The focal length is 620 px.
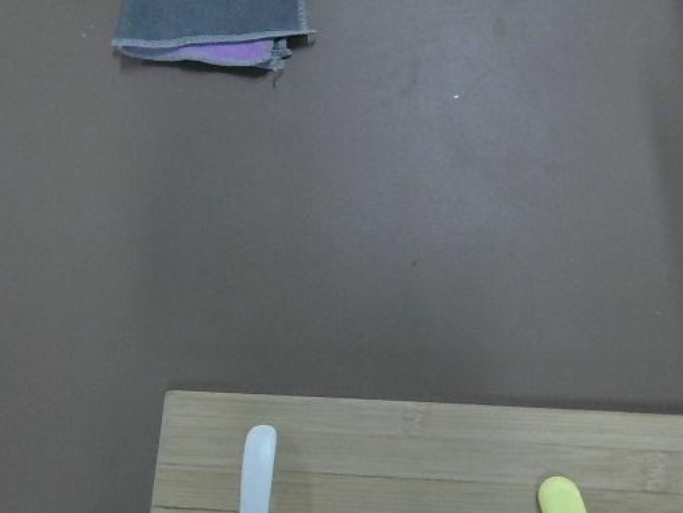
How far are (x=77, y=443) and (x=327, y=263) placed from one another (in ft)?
0.600

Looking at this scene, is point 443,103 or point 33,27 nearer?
point 443,103

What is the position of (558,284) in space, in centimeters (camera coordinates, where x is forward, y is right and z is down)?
(38.5, 13.5, 1.7)

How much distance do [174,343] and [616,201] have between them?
11.56 inches

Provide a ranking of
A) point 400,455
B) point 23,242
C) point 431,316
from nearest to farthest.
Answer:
point 400,455 → point 431,316 → point 23,242

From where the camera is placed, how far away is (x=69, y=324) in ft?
1.284

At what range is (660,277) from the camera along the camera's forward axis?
0.383 metres

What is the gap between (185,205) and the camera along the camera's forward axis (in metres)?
0.412

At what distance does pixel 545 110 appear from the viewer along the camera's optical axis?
0.421m

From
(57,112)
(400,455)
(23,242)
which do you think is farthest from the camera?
(57,112)

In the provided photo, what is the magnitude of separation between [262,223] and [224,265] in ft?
0.119

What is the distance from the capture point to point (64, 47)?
0.452m

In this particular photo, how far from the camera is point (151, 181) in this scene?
418mm

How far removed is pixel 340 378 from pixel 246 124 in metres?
0.183

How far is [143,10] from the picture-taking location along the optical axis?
0.445 m

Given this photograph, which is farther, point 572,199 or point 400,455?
point 572,199

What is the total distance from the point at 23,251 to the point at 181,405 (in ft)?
0.498

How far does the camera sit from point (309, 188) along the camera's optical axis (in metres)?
0.412

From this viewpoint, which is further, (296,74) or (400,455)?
(296,74)

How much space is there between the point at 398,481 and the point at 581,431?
4.15 inches

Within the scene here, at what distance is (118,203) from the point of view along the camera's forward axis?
1.360ft

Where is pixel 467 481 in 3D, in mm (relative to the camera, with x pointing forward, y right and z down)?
(338, 69, 123)

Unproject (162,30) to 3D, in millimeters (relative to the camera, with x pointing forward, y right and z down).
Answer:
(440, -124, -157)
